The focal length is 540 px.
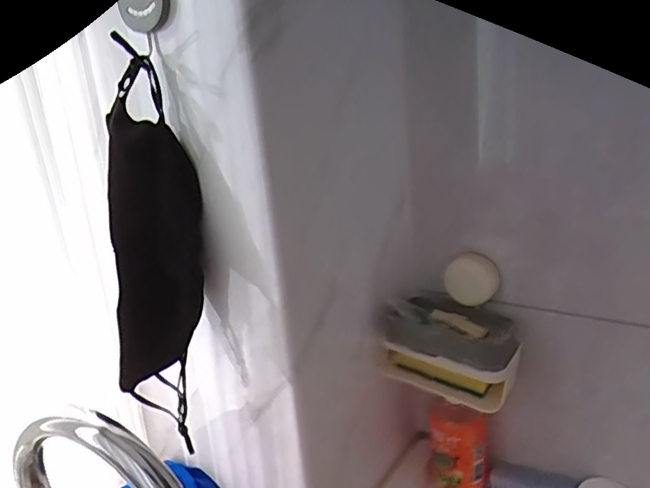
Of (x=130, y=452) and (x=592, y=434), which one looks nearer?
(x=130, y=452)

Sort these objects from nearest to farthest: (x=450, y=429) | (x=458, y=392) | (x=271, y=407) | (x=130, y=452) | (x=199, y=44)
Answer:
(x=130, y=452) → (x=199, y=44) → (x=271, y=407) → (x=458, y=392) → (x=450, y=429)

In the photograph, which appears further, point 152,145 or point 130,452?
point 152,145

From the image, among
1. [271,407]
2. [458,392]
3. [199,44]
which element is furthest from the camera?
[458,392]

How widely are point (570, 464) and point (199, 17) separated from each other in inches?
23.47

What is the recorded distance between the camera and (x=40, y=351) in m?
0.547

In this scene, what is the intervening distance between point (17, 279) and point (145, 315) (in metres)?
0.168

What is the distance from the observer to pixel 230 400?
1.827 ft

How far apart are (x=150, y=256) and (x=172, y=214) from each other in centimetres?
4.1

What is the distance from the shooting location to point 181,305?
1.559 ft

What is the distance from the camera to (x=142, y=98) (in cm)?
45.8

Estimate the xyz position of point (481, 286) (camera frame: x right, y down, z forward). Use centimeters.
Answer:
(17.5, 4.7, 60.2)

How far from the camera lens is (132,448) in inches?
13.59

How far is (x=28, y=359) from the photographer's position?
543 millimetres

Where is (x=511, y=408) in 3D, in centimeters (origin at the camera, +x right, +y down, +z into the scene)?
(21.1, 18.6, 61.2)

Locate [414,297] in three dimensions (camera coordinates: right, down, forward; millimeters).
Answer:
(109, 65, 658)

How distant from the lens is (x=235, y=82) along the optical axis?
42.7cm

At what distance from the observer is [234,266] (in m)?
0.489

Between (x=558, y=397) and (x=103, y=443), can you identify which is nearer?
(x=103, y=443)

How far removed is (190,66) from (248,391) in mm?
310

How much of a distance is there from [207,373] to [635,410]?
1.432 ft

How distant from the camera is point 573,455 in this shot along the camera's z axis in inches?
23.69

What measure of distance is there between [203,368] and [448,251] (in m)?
0.302
